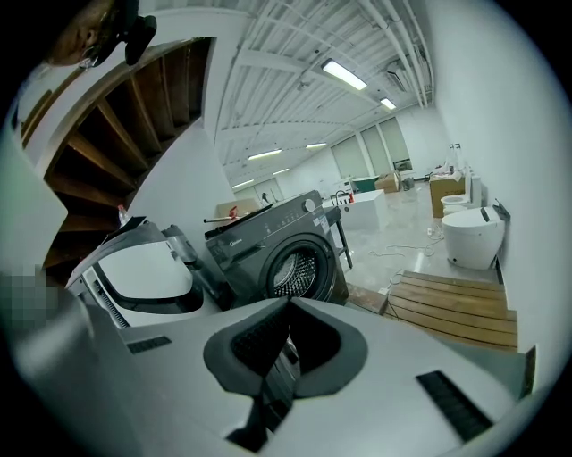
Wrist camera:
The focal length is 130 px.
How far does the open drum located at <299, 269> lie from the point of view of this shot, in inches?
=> Looks like 40.1in.
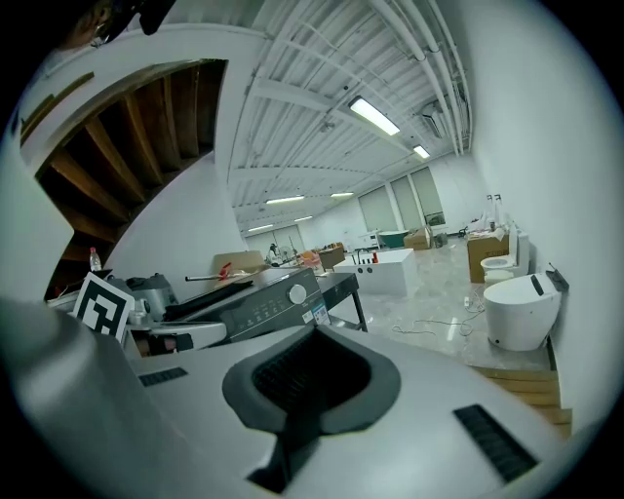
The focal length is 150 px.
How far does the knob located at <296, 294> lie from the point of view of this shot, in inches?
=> Looks like 19.1in.
